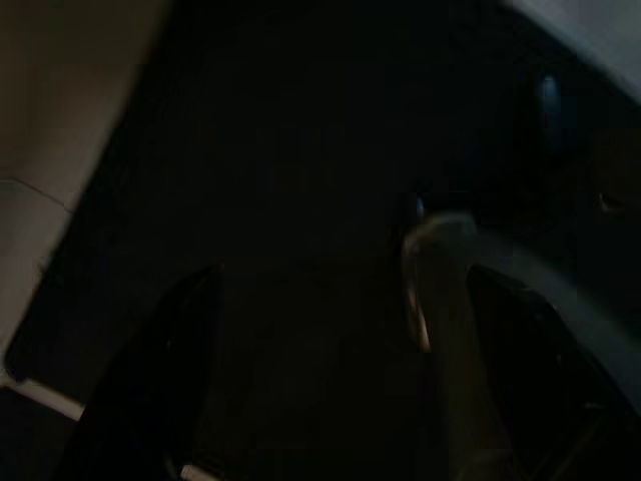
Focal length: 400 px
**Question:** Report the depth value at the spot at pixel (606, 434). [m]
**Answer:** 0.063 m

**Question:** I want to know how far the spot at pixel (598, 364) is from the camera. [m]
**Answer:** 0.072 m

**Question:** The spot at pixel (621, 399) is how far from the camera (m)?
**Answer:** 0.066 m

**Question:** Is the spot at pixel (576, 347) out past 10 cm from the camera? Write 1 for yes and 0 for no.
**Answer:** 0

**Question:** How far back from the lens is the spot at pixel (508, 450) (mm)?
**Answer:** 81 mm

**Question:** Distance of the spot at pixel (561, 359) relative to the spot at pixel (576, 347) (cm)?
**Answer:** 0.4 cm

